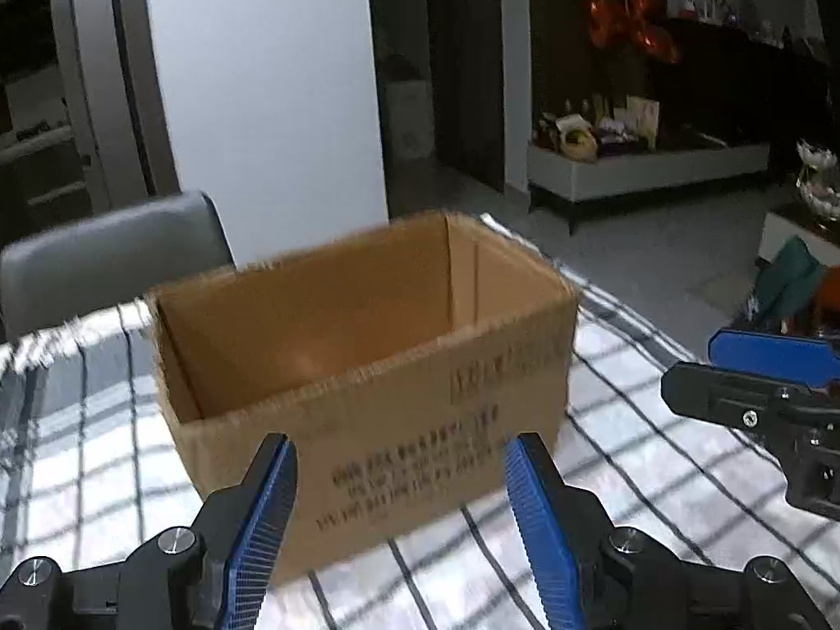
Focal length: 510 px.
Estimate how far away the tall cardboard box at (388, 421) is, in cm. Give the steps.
Real size ≈ 20.4 cm
Endpoints: (338, 241), (417, 525)
Size in the image = √((417 − 338)² + (525 − 241)²) = 295 px
Depth = focal length × real size ÷ size in the image = 510 × 20.4 ÷ 295 = 35.3 cm
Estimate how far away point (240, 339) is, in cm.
35.3
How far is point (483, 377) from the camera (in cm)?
26.9
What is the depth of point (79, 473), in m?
0.37
